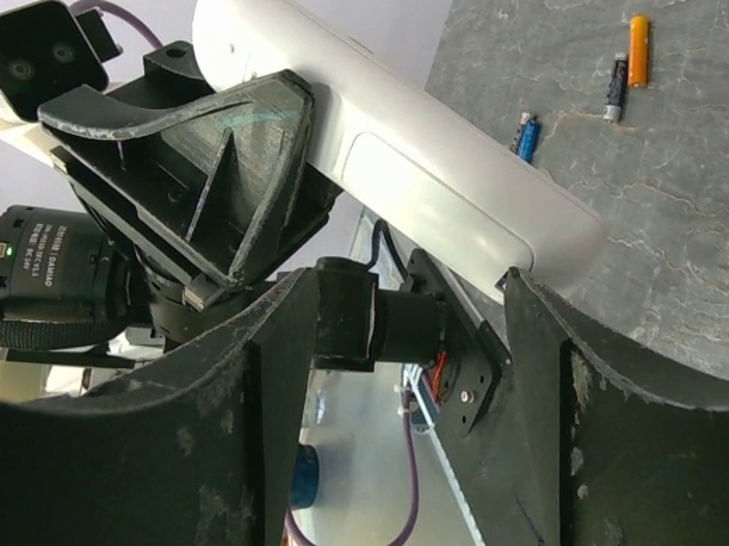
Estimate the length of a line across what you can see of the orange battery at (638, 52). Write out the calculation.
Physical size ≈ 4.4 cm
Edges: (637, 87), (640, 16)
Size in the image = √((640 − 637)² + (87 − 16)²) = 71 px
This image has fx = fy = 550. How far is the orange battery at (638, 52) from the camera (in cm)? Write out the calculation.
Distance from the camera = focal length × physical size ÷ size in the image = 550 × 4.4 ÷ 71 = 34.1 cm
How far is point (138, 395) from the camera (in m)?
0.068
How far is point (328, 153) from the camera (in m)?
0.163
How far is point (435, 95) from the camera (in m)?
0.612
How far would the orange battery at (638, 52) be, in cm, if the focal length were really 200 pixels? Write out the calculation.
Distance from the camera = focal length × physical size ÷ size in the image = 200 × 4.4 ÷ 71 = 12.4 cm
